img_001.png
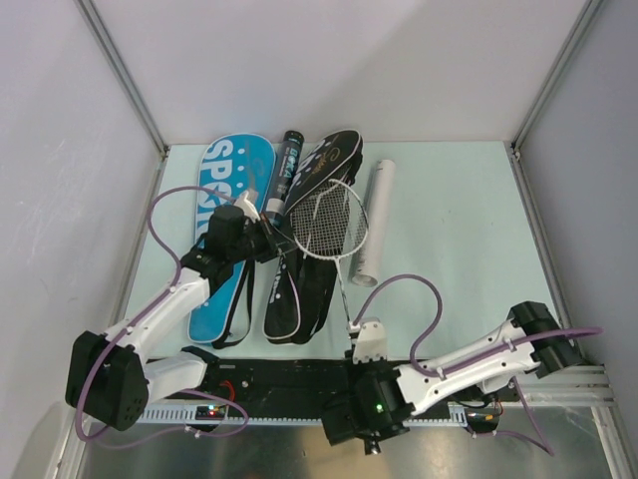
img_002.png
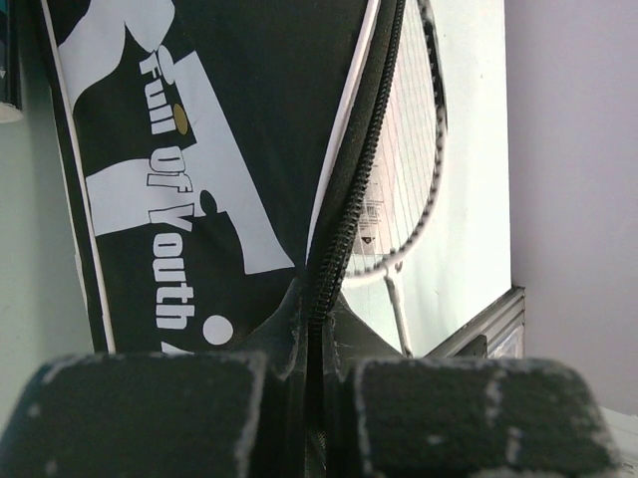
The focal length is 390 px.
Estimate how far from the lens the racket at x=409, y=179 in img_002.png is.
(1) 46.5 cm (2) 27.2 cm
(1) 46.5 cm
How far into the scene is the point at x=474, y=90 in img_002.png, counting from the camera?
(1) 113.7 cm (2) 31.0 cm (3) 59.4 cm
(3) 59.4 cm
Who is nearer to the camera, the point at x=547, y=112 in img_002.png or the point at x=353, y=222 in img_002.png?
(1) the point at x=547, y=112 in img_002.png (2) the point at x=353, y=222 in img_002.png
(2) the point at x=353, y=222 in img_002.png
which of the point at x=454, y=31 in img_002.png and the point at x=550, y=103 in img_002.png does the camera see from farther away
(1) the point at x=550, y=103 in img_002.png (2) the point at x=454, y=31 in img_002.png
(1) the point at x=550, y=103 in img_002.png
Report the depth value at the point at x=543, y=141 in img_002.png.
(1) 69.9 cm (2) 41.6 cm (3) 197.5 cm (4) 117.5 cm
(1) 69.9 cm
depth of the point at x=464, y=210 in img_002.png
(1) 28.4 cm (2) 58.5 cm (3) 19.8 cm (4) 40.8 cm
(2) 58.5 cm
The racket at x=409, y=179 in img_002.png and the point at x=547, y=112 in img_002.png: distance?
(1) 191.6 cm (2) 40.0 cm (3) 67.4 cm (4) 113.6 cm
(2) 40.0 cm
